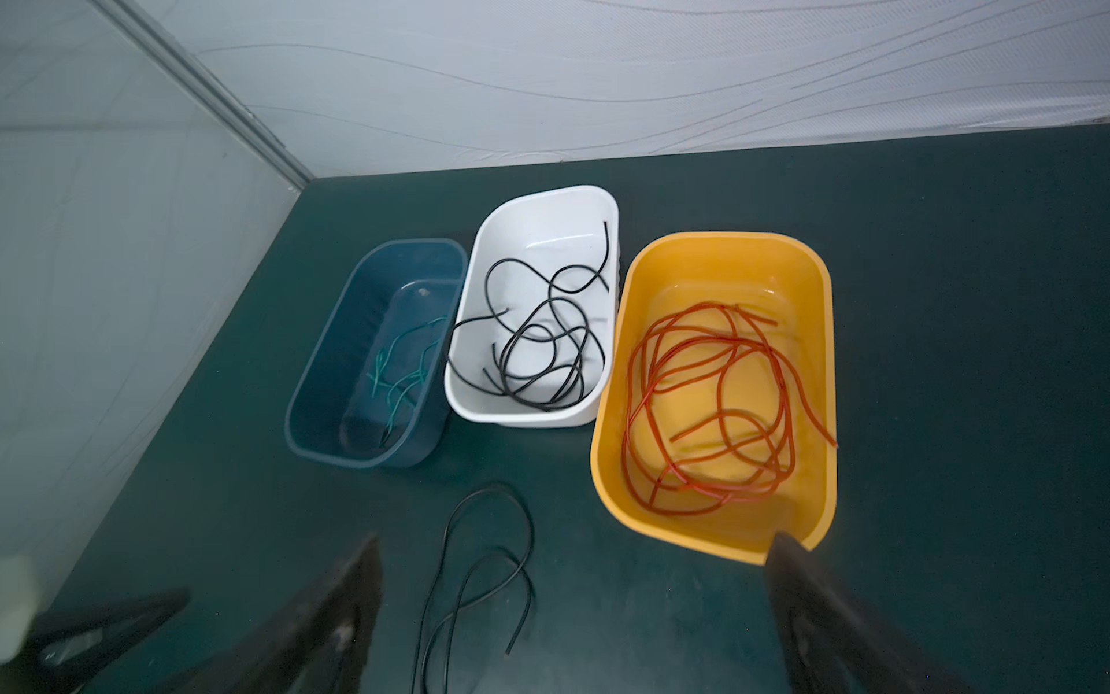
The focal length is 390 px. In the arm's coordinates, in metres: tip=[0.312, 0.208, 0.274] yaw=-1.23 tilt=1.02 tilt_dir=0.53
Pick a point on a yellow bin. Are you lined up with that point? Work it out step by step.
Yellow bin: at (765, 273)
Where the gripper would land if lowered straight down: (661, 569)
Offset right in the picture ≈ 0.125 m
Offset up in the picture ≈ 0.226 m
Picture right, in the arm's axes = (cos(yaw), sin(yaw)) = (cos(-1.23), sin(-1.23)) = (0.334, -0.942)
Picture up, in the arm's axes = (-sin(yaw), cos(yaw)) = (0.942, 0.334)
Move = offset right × picture right + offset up × picture up = 0.125 × (0.334, -0.942) + 0.226 × (0.942, 0.334) = (0.255, -0.042) m
New position = tip + move = (0.312, 0.208) + (0.255, -0.042) = (0.567, 0.166) m
Length of the move = √(0.255² + (-0.042)²) = 0.258 m
Lined up (within 0.02 m)? 0.258 ≥ 0.02, so no
